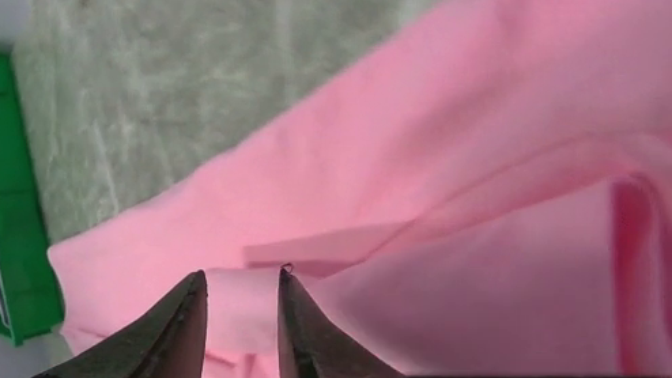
the pink cloth at (x=471, y=196) depth (from camera)	15 cm.
the pink cloth at (x=471, y=196) L/R	Right.
